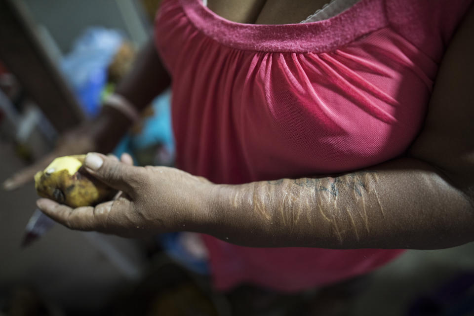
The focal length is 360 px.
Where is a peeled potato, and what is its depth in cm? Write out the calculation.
Pixel: (71, 183)
Edges: (36, 173), (112, 196)
Span in pixels = √((112 − 36)² + (196 − 173)²) = 79 px
True span ≈ 7.5 cm
Depth = focal length × true span / span in pixels = 360 × 7.5 / 79 = 34.2 cm
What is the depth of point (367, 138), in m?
0.292
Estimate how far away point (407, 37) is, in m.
0.264
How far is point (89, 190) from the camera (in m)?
0.345
